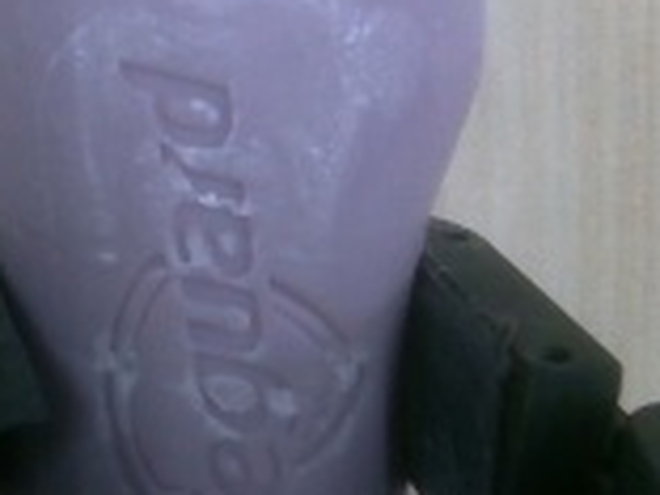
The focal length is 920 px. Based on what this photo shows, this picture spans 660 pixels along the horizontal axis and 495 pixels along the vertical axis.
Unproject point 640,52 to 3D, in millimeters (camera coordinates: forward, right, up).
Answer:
(131, 39, 25)

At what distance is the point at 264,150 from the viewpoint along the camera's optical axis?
2.71 inches

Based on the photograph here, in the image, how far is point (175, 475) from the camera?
0.238 ft

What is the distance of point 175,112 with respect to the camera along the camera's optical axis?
0.066 meters

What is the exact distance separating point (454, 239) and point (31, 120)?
4.3cm

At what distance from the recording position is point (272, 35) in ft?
0.221

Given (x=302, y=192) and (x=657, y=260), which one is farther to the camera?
(x=657, y=260)

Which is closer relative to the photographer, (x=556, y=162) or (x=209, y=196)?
(x=209, y=196)

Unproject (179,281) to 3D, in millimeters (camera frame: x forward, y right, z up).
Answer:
(69, -11, -3)

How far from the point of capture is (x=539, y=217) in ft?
0.431

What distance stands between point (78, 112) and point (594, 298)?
0.296 ft

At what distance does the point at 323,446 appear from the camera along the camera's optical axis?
77 mm

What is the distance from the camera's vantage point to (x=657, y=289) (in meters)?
0.139

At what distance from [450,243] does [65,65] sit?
0.135 ft

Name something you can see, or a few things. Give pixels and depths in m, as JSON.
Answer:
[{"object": "soap", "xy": [222, 234], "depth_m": 0.069}]

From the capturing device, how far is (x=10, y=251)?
7.2 cm
